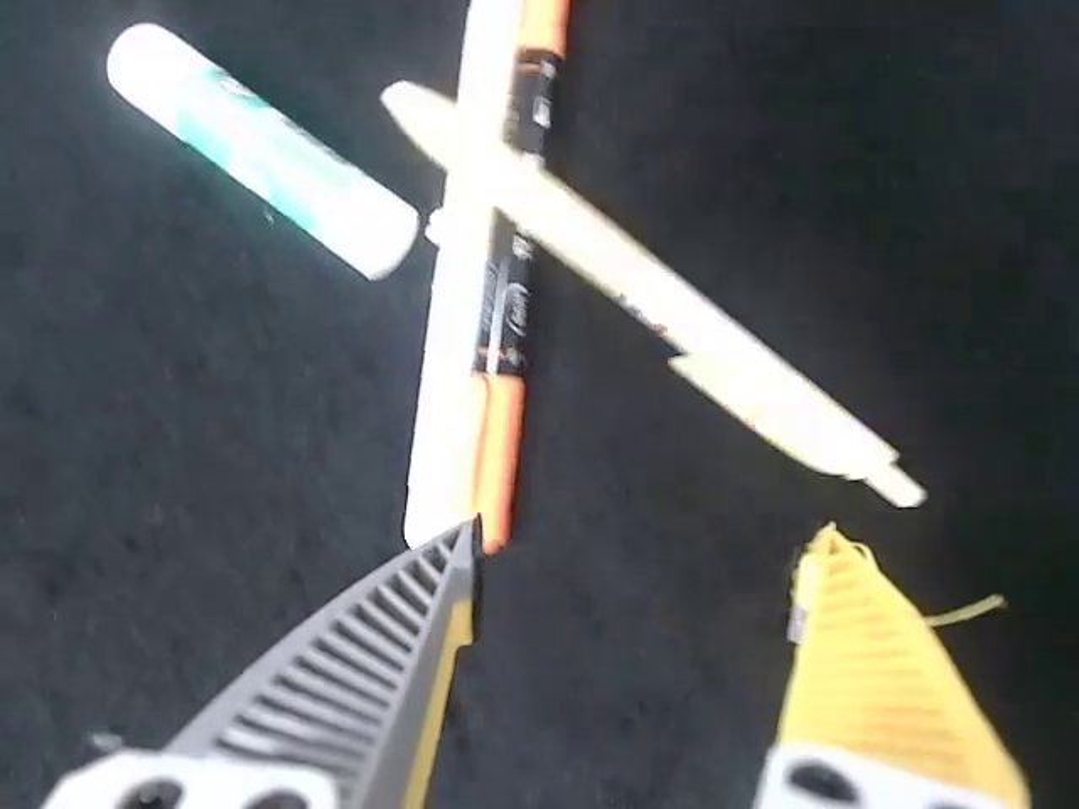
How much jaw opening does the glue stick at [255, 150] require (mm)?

20 mm

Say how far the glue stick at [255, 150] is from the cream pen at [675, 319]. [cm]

11.1 cm

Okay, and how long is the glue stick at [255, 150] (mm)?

96 mm

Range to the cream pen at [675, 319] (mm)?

185 mm

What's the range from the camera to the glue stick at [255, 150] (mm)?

189 mm

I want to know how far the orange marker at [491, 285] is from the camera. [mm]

188 mm

